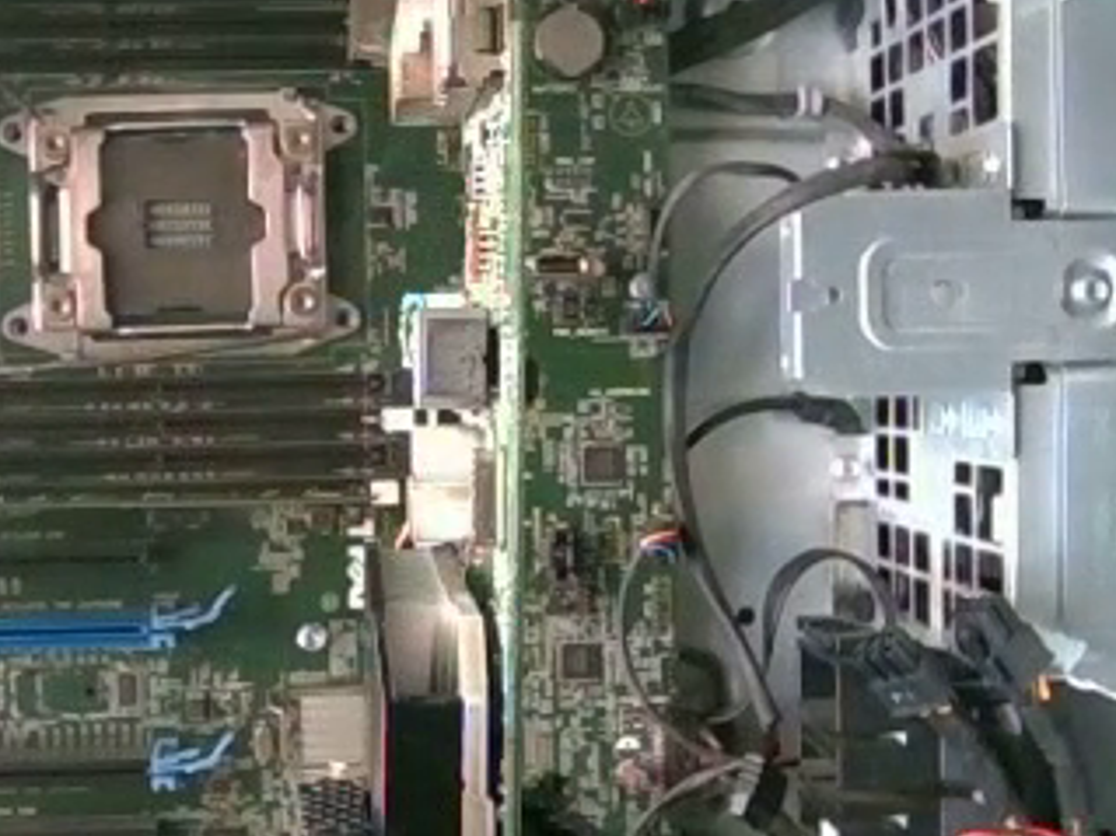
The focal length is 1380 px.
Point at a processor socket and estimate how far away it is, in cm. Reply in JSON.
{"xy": [176, 201], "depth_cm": 39.8}
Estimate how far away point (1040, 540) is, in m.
0.330
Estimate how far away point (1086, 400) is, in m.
0.328
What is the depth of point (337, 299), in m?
0.401
